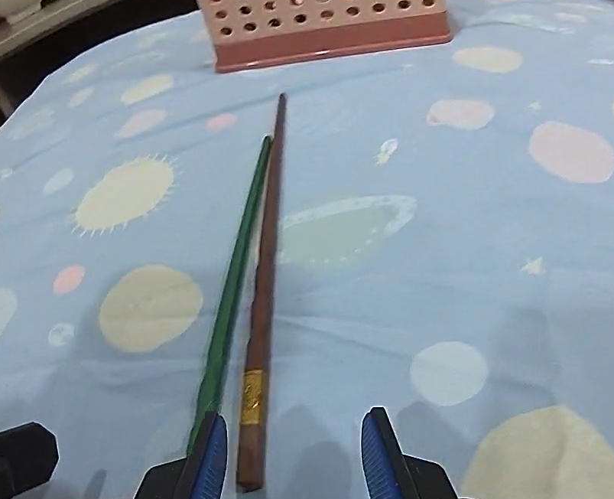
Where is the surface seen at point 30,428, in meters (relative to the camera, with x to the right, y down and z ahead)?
(-0.079, 0.049, 0.112)

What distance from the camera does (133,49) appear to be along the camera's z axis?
0.47 meters

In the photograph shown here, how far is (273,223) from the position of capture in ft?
0.69

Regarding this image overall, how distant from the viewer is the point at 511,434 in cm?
12.5

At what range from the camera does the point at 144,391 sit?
16.3 centimetres

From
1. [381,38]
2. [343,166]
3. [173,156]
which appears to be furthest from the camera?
[381,38]

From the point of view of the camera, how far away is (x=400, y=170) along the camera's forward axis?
0.22 meters

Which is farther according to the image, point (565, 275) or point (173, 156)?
point (173, 156)

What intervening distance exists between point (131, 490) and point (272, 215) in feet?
0.43

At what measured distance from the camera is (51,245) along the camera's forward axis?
242 millimetres

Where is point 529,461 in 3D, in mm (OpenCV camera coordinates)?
(66, 60, 118)

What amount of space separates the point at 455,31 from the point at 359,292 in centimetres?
27.3

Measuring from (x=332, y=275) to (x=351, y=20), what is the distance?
0.23 m

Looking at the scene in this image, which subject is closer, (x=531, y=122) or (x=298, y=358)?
(x=298, y=358)

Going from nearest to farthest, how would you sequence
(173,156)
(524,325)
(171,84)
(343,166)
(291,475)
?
(291,475) < (524,325) < (343,166) < (173,156) < (171,84)

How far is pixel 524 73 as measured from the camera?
0.28 metres

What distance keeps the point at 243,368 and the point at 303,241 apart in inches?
2.48

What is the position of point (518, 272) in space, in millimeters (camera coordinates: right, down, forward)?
(80, 7, 168)

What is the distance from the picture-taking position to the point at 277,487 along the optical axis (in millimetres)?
129

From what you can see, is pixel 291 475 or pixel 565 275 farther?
pixel 565 275

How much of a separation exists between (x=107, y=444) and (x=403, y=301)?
0.393ft

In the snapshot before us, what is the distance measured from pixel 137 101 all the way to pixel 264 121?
0.14 meters

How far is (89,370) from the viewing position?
6.86 inches
